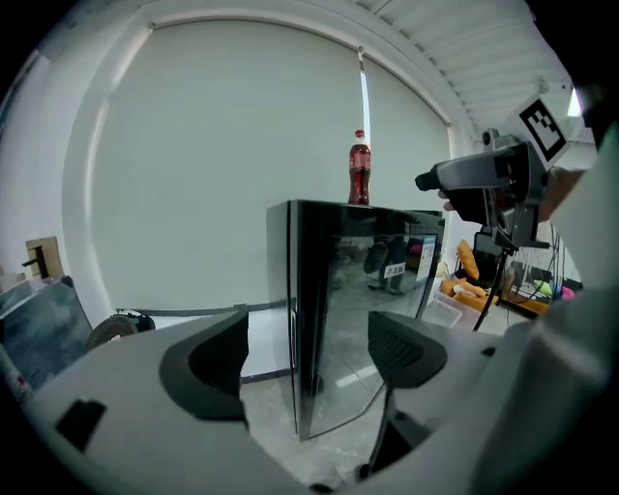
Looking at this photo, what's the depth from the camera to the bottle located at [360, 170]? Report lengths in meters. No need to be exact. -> Roughly 0.35 m from the viewpoint.
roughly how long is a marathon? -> about 42 kilometres
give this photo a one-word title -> workshop
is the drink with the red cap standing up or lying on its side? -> it's standing upright.
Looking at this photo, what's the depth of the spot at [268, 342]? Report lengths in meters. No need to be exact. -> Its depth is about 0.68 m.
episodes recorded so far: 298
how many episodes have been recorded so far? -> 298 episodes
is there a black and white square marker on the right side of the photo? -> yes, there's a black and white square marker over on the right.
